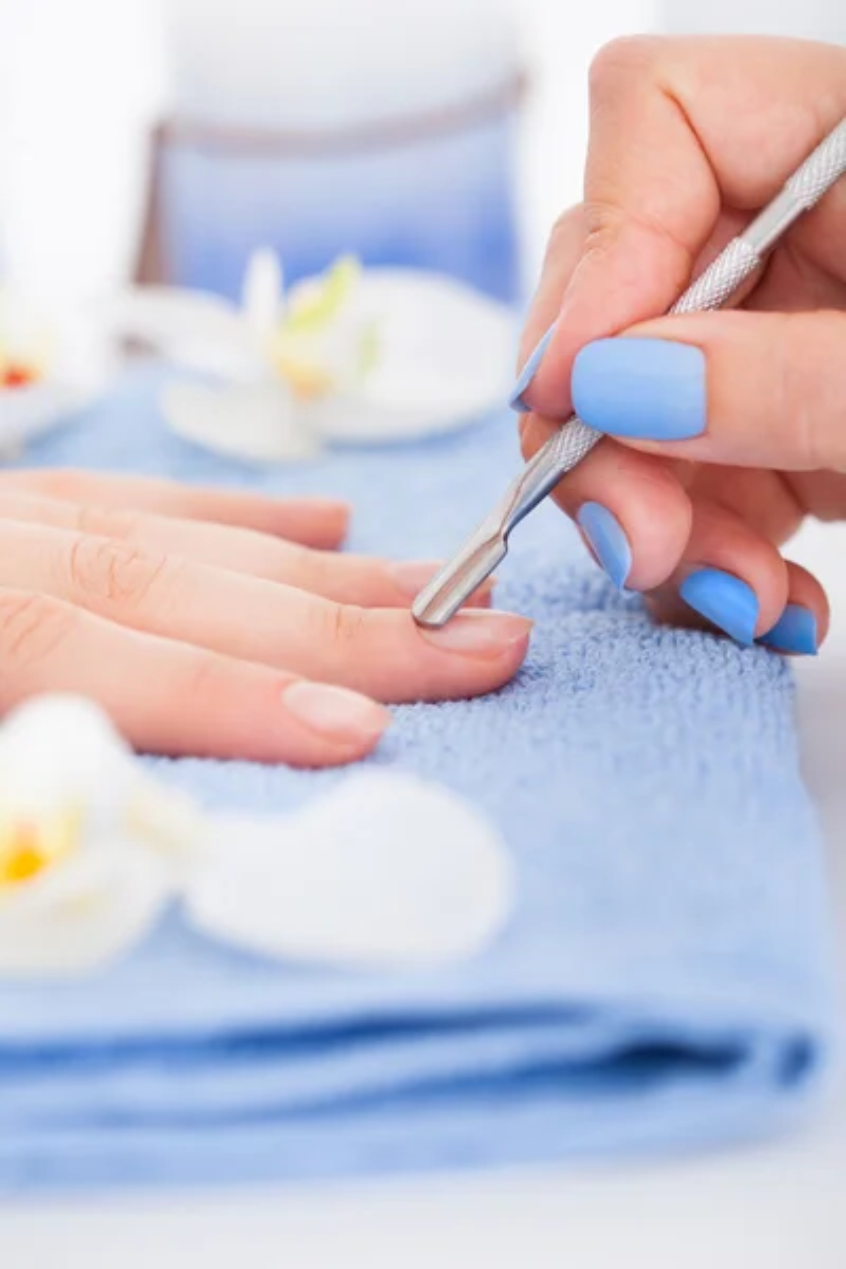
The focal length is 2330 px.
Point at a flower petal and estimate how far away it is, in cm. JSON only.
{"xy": [360, 878], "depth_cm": 27.8}
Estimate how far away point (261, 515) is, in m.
0.443
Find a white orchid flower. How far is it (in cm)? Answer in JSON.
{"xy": [324, 356], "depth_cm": 51.1}
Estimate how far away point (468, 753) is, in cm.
32.8
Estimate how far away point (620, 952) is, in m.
0.273
